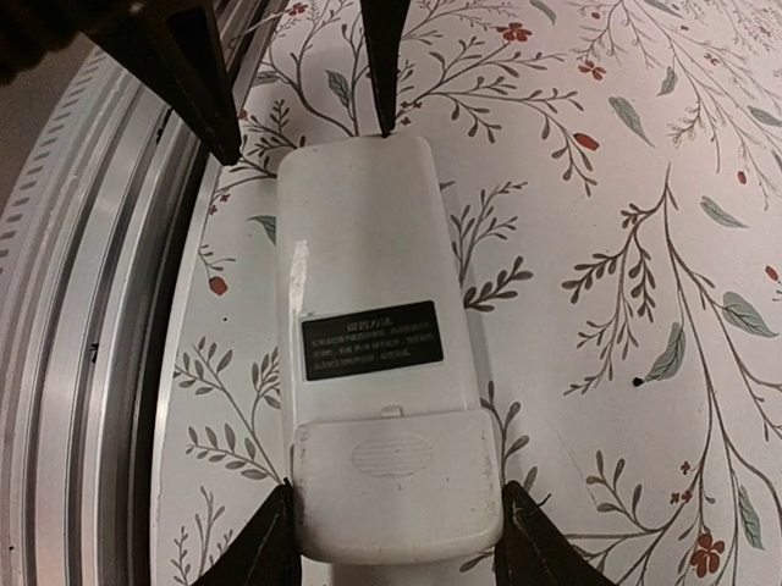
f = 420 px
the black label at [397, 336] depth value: 11.1 cm.
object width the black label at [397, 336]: 1.6 cm.
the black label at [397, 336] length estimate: 3.6 cm.
